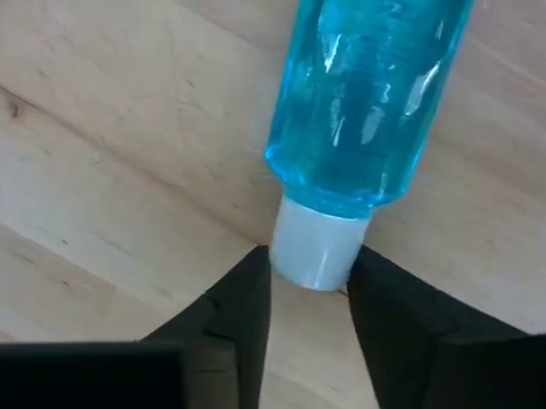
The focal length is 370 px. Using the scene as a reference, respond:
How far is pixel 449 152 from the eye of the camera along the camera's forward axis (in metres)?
0.095

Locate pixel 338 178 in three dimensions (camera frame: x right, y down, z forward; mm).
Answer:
(15, -6, 83)

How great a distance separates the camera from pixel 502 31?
0.277 feet

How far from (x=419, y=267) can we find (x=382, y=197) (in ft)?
0.108

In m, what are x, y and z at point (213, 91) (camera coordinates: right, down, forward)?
(-0.016, -0.031, 0.102)

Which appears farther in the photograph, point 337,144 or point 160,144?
point 160,144

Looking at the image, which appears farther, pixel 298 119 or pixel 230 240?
pixel 230 240

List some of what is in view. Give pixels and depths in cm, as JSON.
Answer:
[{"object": "blue tube", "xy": [373, 92], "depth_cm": 7.7}]

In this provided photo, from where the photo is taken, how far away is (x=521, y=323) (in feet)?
0.346

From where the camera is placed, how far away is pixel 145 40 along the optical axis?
101 millimetres

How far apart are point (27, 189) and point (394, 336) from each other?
0.120 metres

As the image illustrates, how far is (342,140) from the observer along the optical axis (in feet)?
0.264

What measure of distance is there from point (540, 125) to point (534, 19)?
0.024m

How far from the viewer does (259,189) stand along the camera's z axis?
0.108 metres

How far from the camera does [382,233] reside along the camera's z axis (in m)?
0.105

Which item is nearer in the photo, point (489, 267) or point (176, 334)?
point (176, 334)

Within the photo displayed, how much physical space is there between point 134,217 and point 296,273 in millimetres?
57

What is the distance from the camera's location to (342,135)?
0.080 meters
